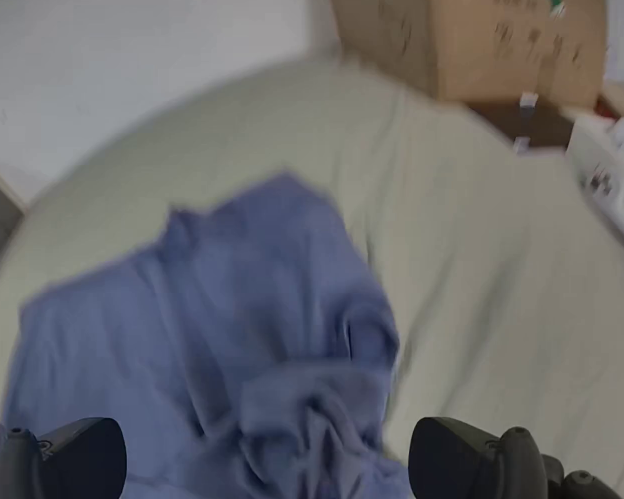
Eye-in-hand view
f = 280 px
Is the gap between the camera and the spot at pixel x=239, y=42 smaller than 50 inches? (yes/no)
yes
Tell me which of the spot at pixel x=380, y=125 and the spot at pixel x=169, y=242 sits nearer to the lens.
spot at pixel x=169, y=242
Estimate how far from the lens the spot at pixel x=289, y=308 is. (Unit: inches) Digits only.
9
depth of the spot at pixel x=38, y=289
(Unit: inches) Digits only.
15
What's the additional depth of the spot at pixel x=388, y=56 compared with the spot at pixel x=293, y=257? (Unit: inches) Digits only.
11
